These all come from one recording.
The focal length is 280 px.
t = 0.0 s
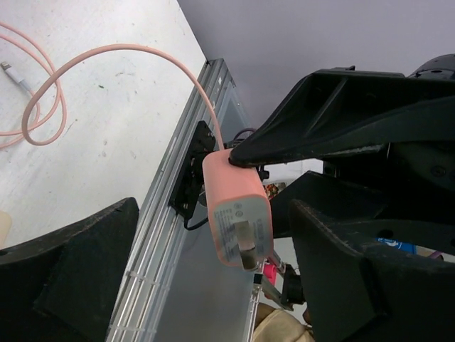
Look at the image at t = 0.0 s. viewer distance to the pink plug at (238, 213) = 121 millimeters
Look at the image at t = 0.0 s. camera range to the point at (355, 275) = 75 millimeters
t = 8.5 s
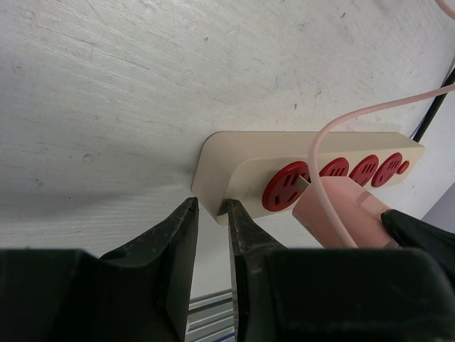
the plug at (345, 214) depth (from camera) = 129 millimeters
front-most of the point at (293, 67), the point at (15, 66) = the point at (15, 66)
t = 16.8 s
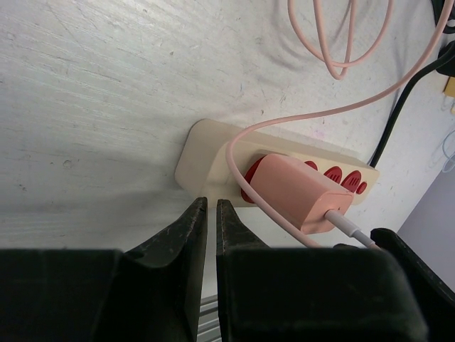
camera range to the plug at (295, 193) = 144 millimeters
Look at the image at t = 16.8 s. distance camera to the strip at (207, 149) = 153 millimeters
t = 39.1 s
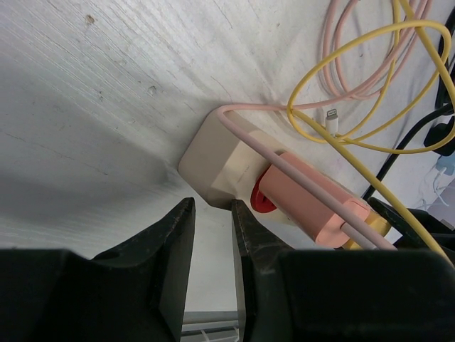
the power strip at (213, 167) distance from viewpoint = 135 millimeters
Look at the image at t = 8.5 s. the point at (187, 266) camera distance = 127 millimeters
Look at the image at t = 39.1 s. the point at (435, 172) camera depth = 520 millimeters
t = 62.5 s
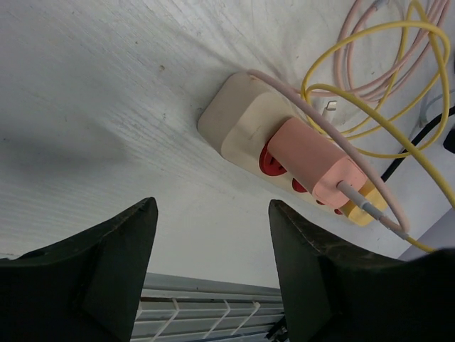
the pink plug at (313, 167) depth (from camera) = 140 millimeters
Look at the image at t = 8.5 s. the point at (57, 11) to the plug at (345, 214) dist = 137 millimeters
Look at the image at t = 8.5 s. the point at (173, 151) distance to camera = 146 millimeters
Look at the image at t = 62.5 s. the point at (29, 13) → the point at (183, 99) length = 76 millimeters
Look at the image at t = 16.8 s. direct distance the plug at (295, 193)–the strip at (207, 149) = 52 millimeters
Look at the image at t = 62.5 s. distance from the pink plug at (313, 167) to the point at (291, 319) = 71 millimeters
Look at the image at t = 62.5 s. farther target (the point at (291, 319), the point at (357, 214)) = the point at (357, 214)
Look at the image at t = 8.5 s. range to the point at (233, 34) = 127 millimeters
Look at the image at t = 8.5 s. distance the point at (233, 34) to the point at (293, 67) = 48 millimeters
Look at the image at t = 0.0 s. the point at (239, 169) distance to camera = 134 millimeters
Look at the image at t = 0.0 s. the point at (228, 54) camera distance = 660 millimeters
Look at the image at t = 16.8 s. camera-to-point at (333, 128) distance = 264 millimeters
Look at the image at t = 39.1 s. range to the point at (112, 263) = 64 millimeters
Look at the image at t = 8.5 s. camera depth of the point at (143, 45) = 109 millimeters
